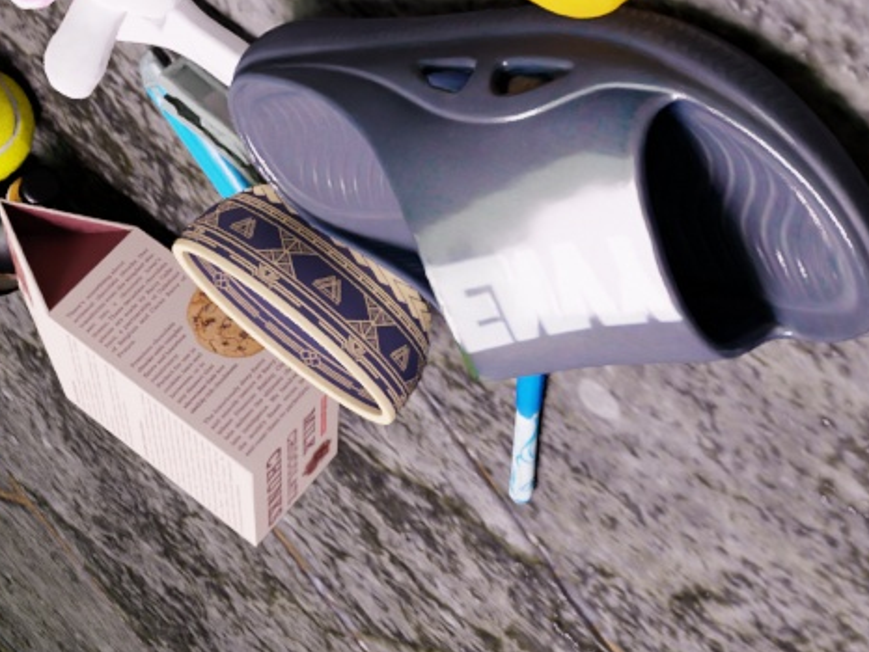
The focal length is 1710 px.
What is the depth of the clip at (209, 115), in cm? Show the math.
Endpoints: (153, 51), (255, 187)
Real size ≈ 7.3 cm
Size in the image = sqrt((255 - 153)^2 + (187 - 51)^2) = 170 px
Depth = focal length * real size / size in the image = 1710 * 7.3 / 170 = 73.4 cm
